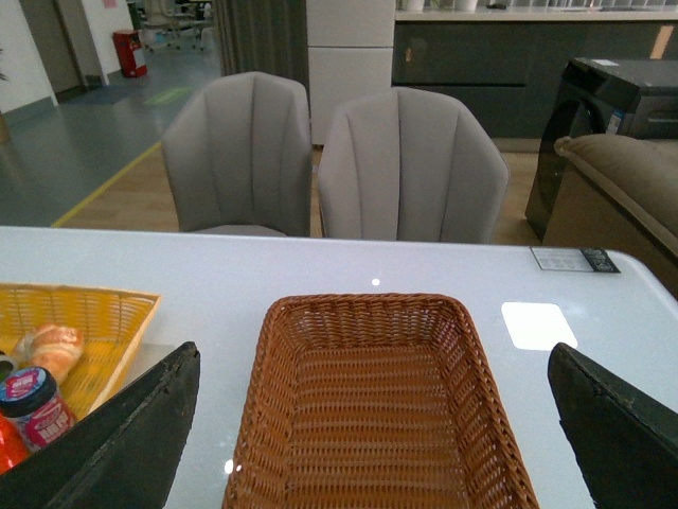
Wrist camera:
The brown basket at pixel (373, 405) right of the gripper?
Yes.

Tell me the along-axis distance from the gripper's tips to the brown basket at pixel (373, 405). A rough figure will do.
25 cm.

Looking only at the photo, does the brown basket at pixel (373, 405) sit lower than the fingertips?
Yes.

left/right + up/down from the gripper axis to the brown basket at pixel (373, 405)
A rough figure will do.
Right by 3 cm, then down by 31 cm.

